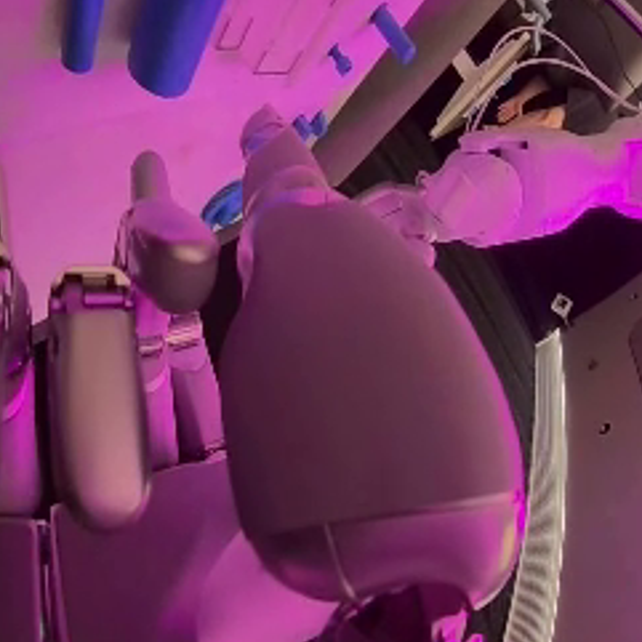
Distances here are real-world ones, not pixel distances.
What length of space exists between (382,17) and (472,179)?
7.98 inches

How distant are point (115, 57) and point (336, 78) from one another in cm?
24.5

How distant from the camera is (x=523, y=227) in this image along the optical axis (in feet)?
1.362

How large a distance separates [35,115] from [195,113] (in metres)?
0.115

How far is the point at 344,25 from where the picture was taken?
0.246 meters

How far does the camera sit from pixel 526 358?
242.2cm

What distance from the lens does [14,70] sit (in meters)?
0.090

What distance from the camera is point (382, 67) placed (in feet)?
1.370

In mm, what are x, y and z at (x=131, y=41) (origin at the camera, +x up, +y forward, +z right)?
(97, 119, -78)

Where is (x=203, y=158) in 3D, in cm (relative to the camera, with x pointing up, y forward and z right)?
(10.8, 27.4, -9.6)

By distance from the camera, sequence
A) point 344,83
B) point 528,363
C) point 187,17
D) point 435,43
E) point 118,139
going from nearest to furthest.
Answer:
point 187,17, point 118,139, point 344,83, point 435,43, point 528,363

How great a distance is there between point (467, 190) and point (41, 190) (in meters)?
0.419

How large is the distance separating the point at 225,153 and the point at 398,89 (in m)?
0.402

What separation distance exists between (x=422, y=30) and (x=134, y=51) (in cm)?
40.6

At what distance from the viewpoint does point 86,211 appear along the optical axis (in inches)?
8.10

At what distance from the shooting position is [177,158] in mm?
242

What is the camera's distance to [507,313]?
2.381 metres

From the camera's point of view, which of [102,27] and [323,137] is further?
[323,137]

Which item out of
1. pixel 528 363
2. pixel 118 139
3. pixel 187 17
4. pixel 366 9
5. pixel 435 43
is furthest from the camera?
pixel 528 363

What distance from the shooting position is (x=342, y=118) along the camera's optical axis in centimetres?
47.4

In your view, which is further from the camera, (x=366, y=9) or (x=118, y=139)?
(x=366, y=9)

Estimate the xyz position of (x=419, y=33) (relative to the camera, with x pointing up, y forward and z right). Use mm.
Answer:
(283, 395, 141)

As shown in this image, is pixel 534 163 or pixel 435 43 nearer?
pixel 534 163
